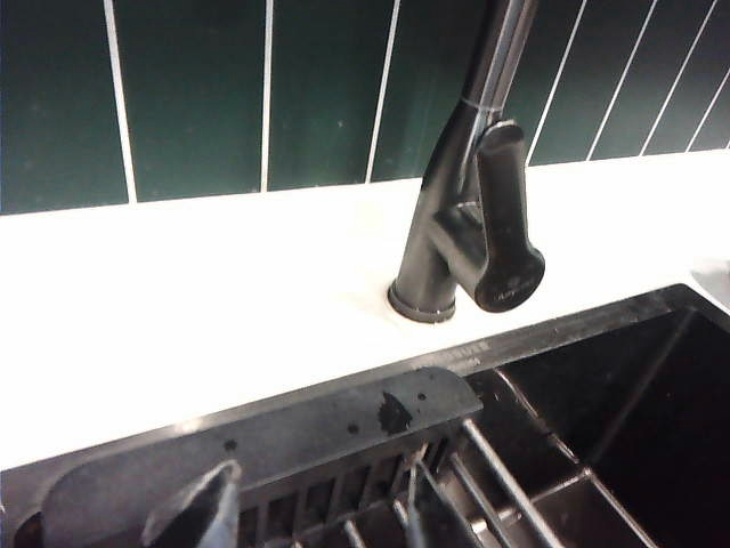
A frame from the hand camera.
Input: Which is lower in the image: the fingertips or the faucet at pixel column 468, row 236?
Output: the fingertips
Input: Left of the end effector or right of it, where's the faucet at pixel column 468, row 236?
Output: right
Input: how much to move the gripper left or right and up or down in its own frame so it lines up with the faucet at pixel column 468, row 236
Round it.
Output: right by 6 cm; down by 4 cm
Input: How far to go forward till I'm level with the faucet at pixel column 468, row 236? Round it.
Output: 20 cm
